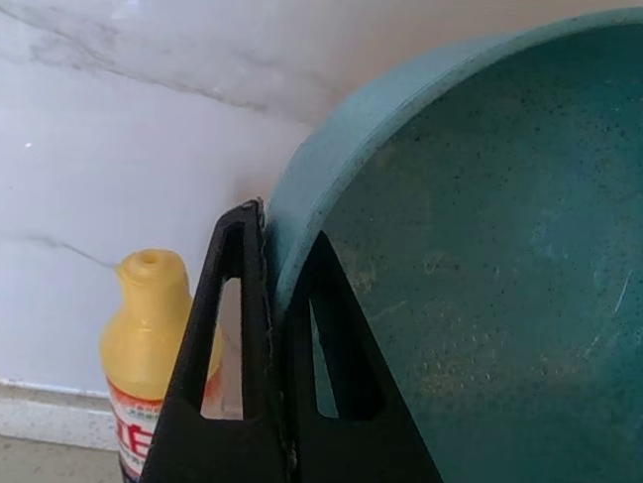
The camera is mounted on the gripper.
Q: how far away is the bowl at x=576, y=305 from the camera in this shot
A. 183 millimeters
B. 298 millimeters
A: A
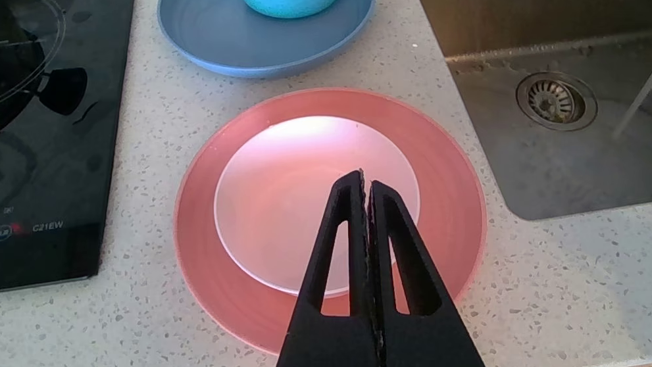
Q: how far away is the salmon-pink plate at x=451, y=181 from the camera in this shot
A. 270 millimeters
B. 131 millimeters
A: A
